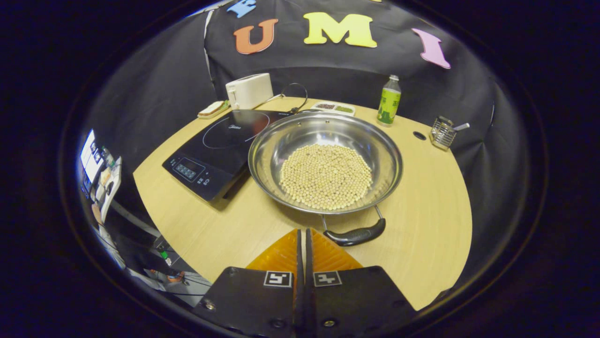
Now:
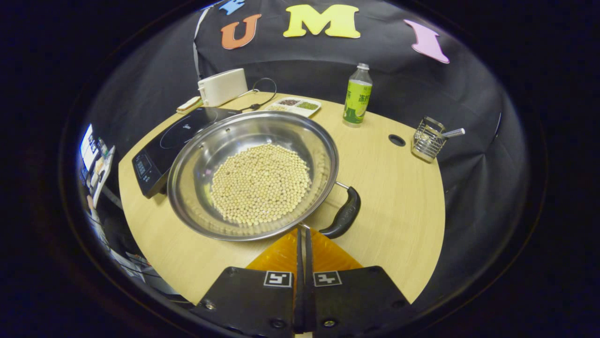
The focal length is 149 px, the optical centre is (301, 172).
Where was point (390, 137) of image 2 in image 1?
[414, 133]
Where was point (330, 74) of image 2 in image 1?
[351, 81]
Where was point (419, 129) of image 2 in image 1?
[435, 126]
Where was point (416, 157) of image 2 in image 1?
[436, 148]
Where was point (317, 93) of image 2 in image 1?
[342, 98]
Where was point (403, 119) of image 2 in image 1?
[418, 118]
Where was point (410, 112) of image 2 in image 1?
[423, 112]
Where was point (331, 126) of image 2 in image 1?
hidden
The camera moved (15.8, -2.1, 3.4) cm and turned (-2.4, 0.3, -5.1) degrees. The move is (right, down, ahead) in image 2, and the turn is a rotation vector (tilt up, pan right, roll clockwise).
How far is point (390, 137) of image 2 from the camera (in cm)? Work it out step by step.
Same point in image 1: (414, 133)
Lens distortion: too large to triangulate
Depth ~ 37.1 cm
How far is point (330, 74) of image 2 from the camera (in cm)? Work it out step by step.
Same point in image 1: (351, 81)
Lens distortion: too large to triangulate
Depth ~ 49.9 cm
